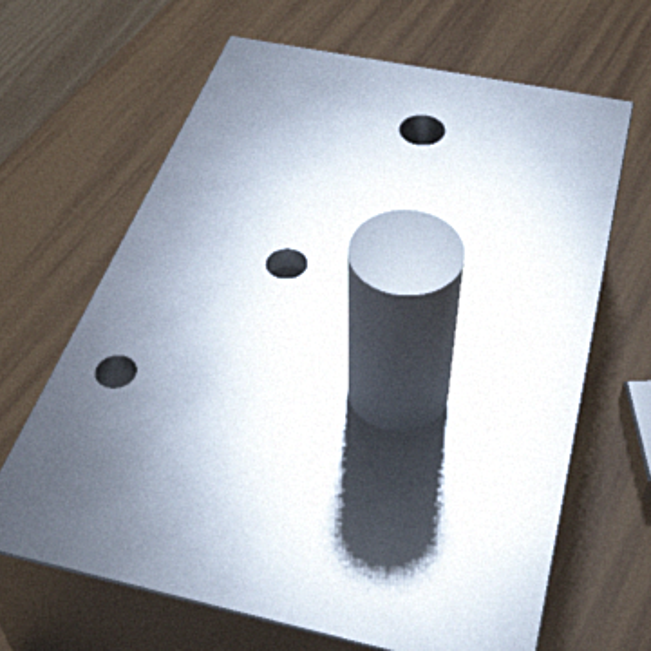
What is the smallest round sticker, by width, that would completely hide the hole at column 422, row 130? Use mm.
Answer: 12
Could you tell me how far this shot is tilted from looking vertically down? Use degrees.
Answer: 40
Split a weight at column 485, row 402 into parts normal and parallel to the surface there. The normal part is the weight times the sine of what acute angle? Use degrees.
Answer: 90
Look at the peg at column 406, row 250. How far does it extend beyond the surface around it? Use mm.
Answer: 44
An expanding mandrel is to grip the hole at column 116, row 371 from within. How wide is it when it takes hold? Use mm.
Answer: 9
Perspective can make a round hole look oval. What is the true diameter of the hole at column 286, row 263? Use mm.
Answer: 10
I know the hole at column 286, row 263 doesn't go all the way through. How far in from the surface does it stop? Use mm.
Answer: 7
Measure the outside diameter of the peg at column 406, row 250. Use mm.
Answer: 23
